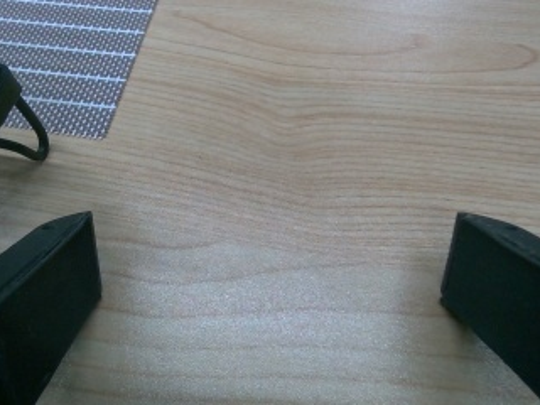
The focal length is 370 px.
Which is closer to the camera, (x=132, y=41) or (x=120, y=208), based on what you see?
(x=120, y=208)

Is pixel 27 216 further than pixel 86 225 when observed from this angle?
Yes

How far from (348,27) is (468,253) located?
10.4 cm

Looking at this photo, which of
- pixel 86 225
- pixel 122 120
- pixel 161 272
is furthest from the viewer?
pixel 122 120

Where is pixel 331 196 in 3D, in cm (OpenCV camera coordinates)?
(1.8, -0.2, 11.2)

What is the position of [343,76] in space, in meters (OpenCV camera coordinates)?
(0.026, -0.045, 0.135)

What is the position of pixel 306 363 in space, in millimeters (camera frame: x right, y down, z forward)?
(9, 40, 91)

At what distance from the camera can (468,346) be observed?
96 mm

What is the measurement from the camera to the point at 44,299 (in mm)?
60

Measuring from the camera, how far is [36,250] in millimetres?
62

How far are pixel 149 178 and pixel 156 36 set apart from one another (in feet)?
0.21

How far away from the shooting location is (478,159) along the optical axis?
0.403 ft

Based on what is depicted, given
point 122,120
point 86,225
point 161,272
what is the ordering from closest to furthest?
point 86,225
point 161,272
point 122,120

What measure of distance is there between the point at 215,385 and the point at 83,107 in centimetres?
9.7

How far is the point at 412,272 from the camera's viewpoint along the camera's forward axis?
4.08 inches

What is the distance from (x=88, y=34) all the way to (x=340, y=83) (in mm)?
98

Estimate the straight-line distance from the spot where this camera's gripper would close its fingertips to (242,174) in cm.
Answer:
1.7

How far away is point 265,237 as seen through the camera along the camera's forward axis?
105 mm

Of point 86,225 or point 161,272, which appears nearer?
point 86,225

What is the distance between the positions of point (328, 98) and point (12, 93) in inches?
3.73

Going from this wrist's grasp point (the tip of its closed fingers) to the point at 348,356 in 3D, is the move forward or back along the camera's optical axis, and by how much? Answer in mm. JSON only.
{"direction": "back", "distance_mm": 20}

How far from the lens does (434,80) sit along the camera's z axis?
0.14m

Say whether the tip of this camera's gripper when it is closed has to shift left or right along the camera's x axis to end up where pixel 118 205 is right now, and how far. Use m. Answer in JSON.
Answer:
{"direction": "left", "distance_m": 0.044}

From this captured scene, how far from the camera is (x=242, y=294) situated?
9.7cm

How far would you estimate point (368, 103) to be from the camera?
13.0cm

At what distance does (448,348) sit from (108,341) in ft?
0.28

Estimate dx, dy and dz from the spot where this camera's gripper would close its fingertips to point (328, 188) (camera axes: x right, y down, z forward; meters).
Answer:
(0.018, -0.011, 0.001)
